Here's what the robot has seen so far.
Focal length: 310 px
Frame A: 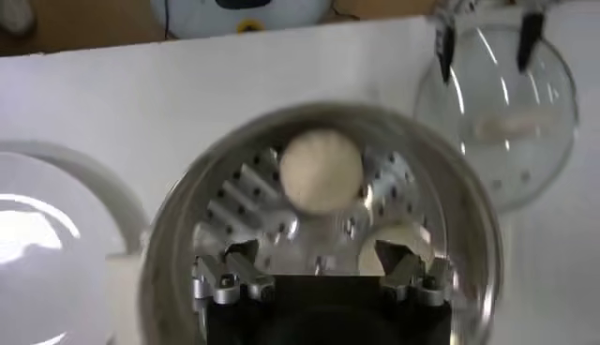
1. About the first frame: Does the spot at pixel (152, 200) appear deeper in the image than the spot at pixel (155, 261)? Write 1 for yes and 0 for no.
1
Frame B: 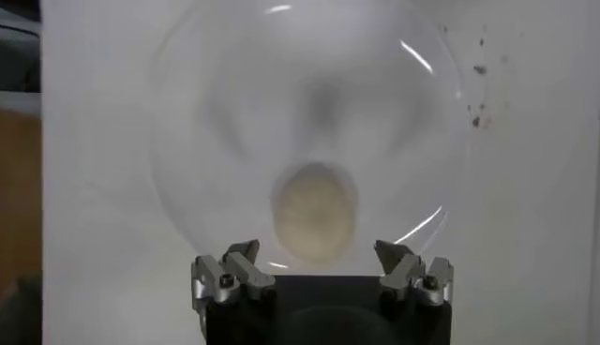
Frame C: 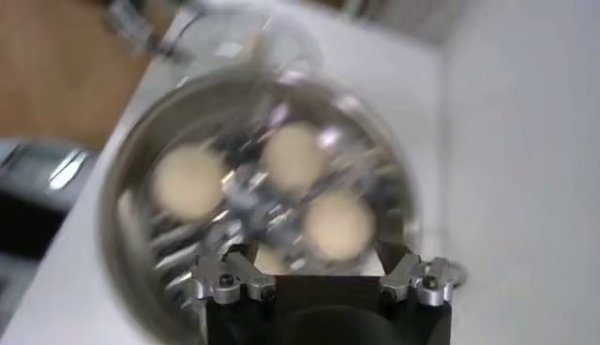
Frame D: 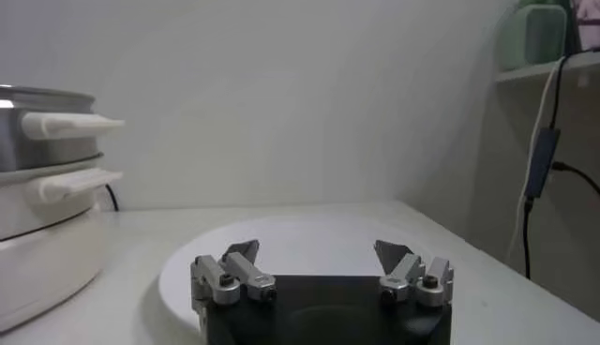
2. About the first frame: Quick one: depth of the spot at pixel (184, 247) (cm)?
28 cm
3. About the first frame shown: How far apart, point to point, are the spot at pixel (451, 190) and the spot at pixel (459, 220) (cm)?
4 cm
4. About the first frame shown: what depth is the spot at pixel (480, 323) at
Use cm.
28 cm
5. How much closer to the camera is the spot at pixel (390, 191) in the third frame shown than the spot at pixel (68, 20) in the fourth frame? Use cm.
28 cm
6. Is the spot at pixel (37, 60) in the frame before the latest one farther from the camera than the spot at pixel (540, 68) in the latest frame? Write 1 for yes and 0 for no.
1
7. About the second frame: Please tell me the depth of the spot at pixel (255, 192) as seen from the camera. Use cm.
32 cm
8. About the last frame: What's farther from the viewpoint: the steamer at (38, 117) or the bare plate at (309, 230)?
the bare plate
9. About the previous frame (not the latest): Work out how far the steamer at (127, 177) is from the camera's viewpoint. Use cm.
29 cm
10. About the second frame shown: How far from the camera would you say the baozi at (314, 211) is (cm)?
33 cm
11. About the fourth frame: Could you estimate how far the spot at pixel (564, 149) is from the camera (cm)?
74 cm
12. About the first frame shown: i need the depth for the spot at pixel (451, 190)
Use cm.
29 cm
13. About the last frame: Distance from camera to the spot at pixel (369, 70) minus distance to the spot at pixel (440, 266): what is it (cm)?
51 cm
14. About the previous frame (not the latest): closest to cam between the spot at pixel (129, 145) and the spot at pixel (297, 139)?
the spot at pixel (129, 145)
